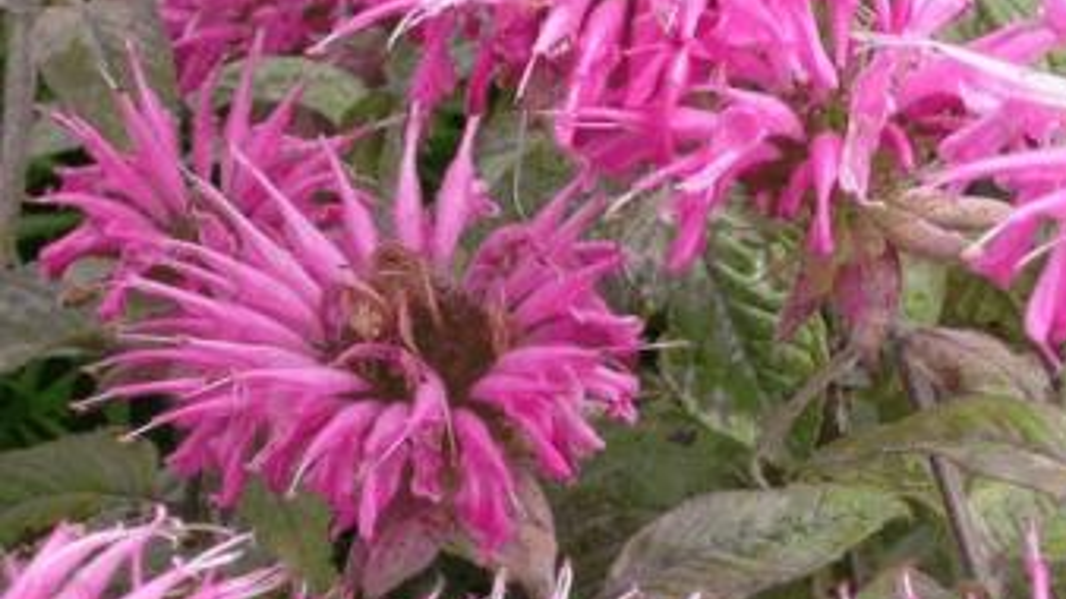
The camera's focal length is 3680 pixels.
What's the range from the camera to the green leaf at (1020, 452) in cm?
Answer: 36.5 cm
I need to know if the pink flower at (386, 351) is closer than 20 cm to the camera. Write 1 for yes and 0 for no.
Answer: 0
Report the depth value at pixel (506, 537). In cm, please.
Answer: 39.2 cm
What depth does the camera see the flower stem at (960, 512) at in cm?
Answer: 40.3 cm
